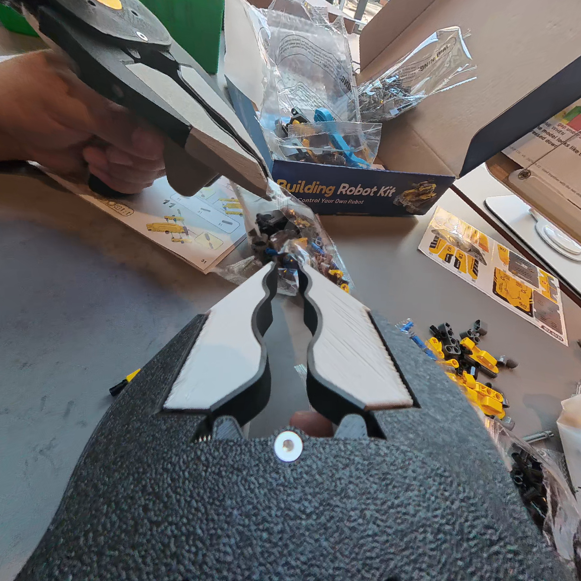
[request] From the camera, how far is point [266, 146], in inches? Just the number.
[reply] 8.8
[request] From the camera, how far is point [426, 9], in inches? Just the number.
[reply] 15.3
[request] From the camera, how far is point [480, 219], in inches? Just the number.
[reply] 14.8
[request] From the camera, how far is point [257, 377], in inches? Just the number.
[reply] 2.8
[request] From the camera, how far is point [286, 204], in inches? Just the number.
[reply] 7.1
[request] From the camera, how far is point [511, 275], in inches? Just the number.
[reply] 12.5
